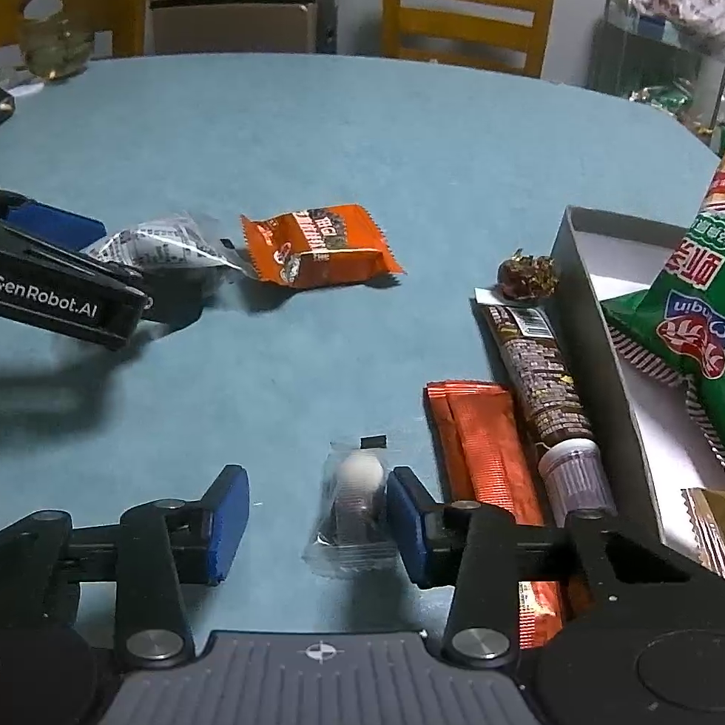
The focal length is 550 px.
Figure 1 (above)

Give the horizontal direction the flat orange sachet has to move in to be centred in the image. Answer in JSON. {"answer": "left"}
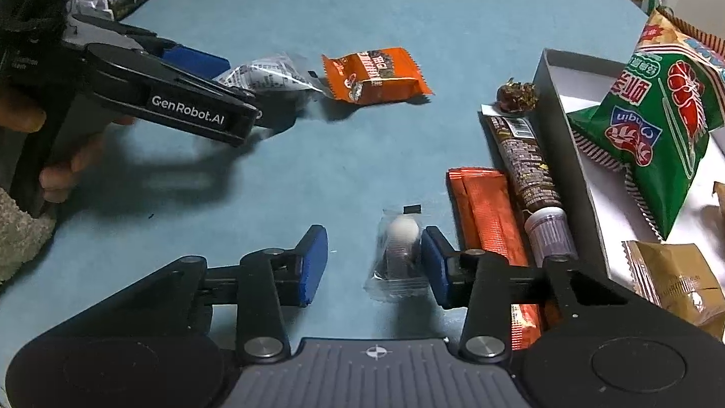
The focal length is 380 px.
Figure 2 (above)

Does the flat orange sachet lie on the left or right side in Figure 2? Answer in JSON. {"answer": "right"}
